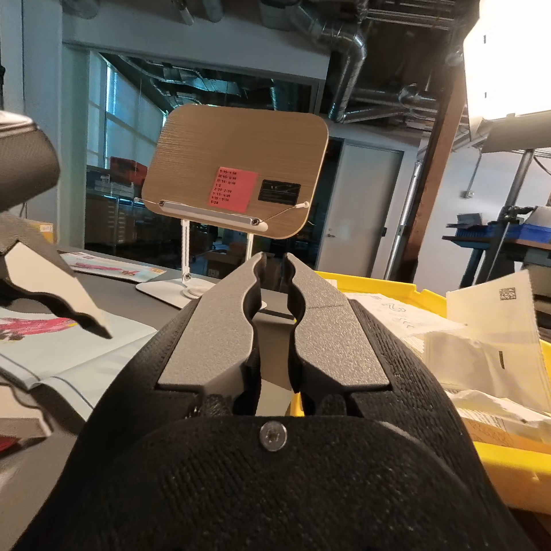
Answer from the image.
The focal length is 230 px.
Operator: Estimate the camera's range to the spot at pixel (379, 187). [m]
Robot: Approx. 3.81 m.
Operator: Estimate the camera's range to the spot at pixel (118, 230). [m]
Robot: Approx. 3.52 m.
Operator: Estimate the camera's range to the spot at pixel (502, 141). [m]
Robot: Approx. 0.57 m.
